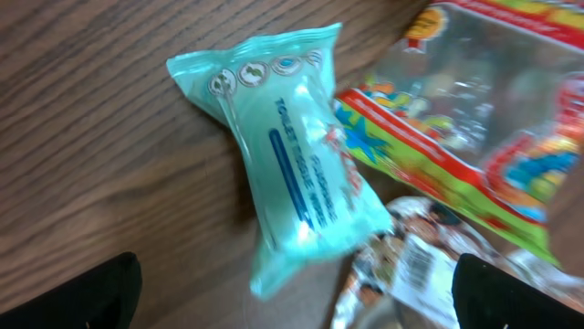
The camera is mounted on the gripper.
Distance check: which is closer to the gripper's fingertips, the barcode or the packet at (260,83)?
The packet

To reach the white printed label, which way would the packet need to slide across the image, right or left?
Right

Up or down in the image: which way must the white printed label move to reach the packet?
Up

